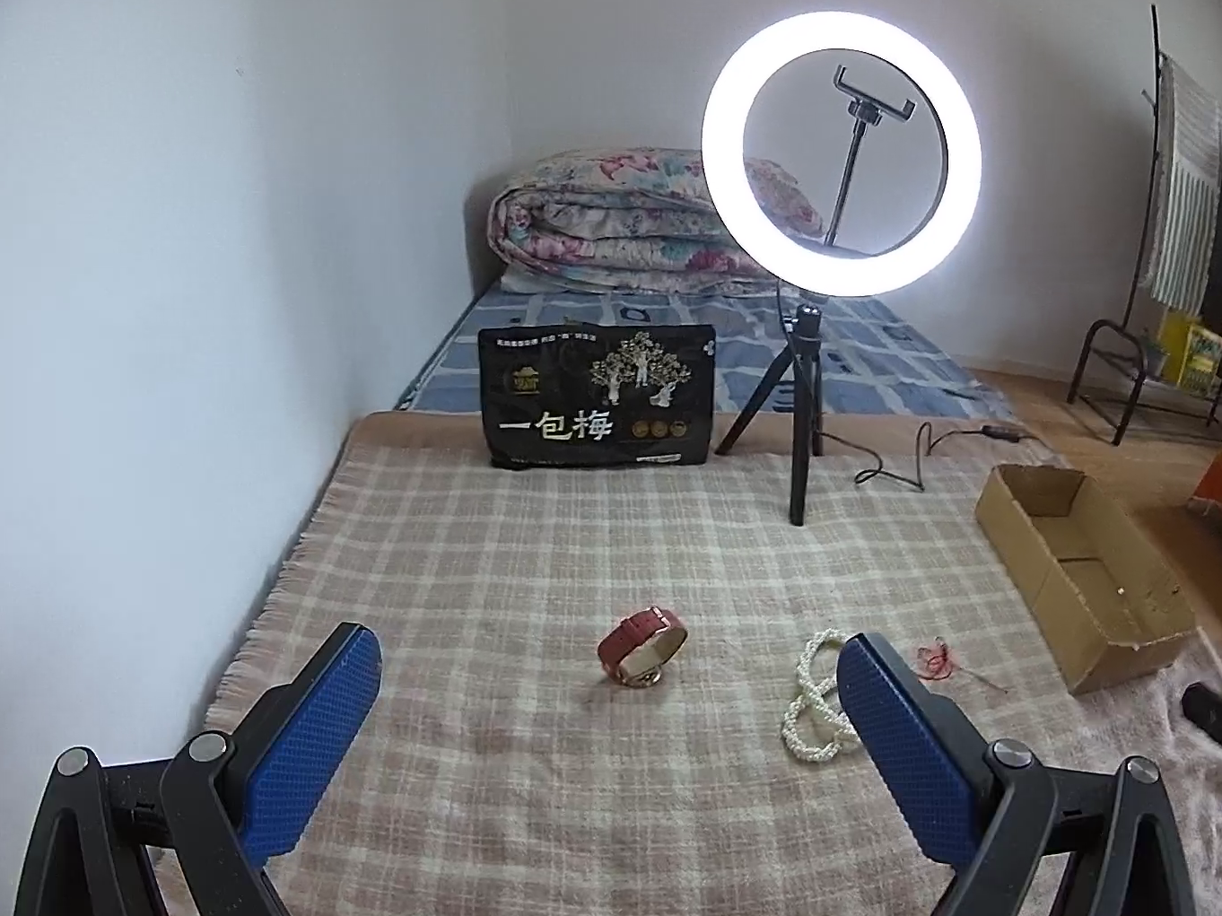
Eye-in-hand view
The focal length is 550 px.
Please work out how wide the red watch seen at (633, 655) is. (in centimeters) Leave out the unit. 5.9
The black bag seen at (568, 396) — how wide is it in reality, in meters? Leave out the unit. 0.143
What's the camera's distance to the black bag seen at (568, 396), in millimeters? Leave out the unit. 548
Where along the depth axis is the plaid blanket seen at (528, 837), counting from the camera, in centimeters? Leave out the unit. 26.4
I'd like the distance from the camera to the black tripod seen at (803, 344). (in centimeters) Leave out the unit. 48.9
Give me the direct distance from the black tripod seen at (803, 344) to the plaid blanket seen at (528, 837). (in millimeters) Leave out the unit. 461
